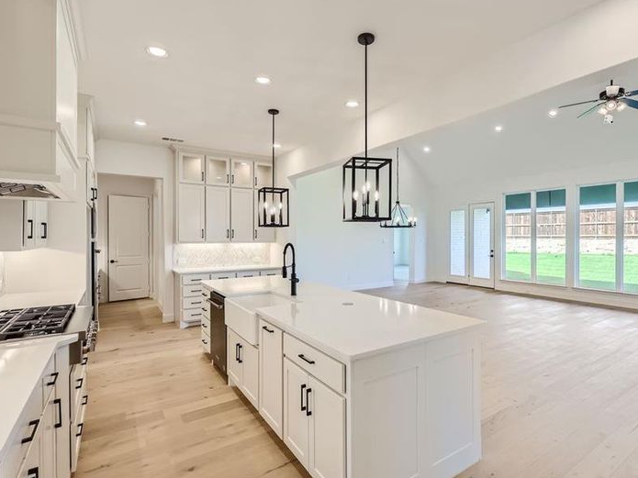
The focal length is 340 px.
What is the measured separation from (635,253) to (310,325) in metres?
7.75

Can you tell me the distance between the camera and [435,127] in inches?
131

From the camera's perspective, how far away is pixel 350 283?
8843 millimetres

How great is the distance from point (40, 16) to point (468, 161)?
879cm

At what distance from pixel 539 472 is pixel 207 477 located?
6.66 ft

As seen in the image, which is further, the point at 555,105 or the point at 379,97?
the point at 555,105

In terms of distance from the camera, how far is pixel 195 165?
607 centimetres

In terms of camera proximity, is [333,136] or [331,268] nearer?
[333,136]

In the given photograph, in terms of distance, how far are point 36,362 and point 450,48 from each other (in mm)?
3253

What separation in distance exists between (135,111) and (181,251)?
250cm

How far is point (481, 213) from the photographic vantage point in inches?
362

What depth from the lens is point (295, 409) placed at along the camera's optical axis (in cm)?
210

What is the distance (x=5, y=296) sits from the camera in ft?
10.5

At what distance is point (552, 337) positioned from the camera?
183 inches

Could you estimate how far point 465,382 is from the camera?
199 cm

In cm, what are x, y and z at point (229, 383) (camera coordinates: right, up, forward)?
(-84, -138, 337)

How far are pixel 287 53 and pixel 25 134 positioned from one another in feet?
6.62

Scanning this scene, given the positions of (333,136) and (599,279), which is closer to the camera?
(333,136)

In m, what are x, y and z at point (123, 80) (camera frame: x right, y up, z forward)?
(-1.90, 1.56, 3.53)

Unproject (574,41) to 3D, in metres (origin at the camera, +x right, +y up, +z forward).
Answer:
(1.76, 1.36, 2.24)

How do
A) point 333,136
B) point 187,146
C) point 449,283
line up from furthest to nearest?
point 449,283
point 187,146
point 333,136

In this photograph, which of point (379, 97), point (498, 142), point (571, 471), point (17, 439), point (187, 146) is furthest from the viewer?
point (498, 142)

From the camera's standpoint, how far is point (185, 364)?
4.03m
